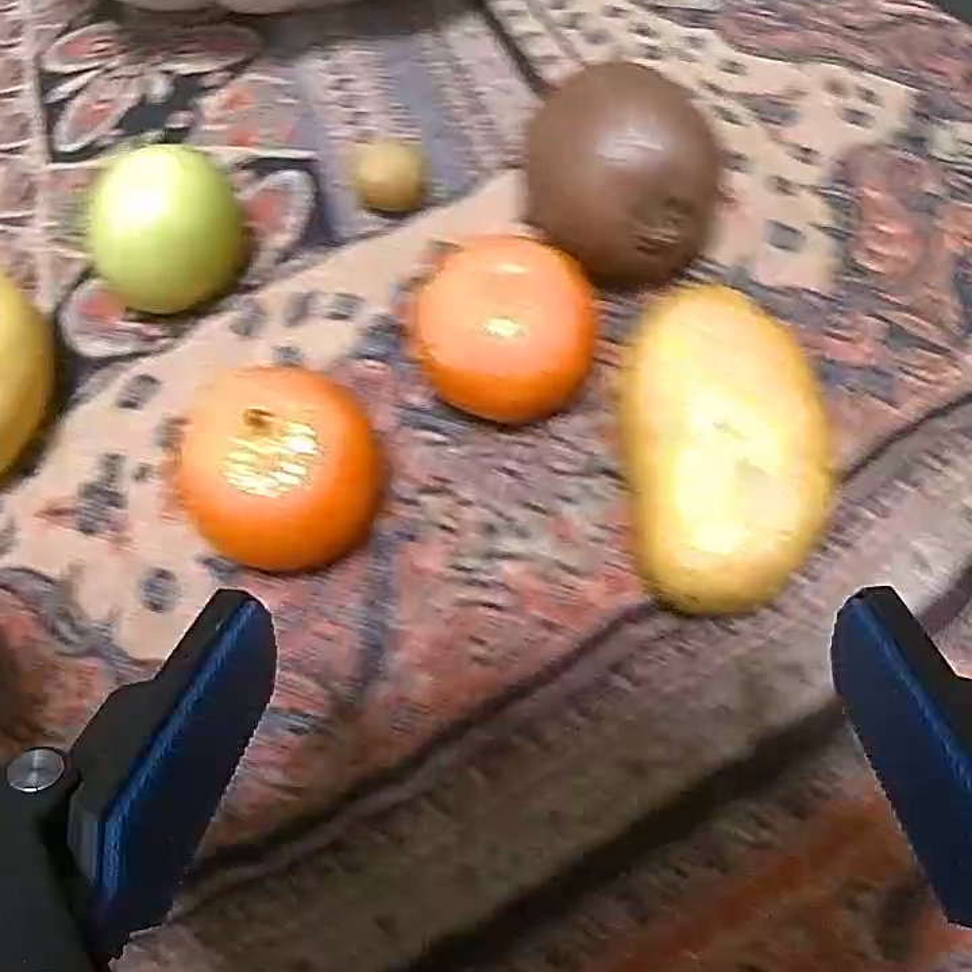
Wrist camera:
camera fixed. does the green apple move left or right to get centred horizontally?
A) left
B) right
B

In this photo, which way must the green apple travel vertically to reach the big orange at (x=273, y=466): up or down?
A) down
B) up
A

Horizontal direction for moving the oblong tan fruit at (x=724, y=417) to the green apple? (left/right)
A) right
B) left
B

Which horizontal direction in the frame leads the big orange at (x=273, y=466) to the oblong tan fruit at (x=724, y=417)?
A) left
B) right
B

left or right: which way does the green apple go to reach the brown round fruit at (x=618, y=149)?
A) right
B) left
A

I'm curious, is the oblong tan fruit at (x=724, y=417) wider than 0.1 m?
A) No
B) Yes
A

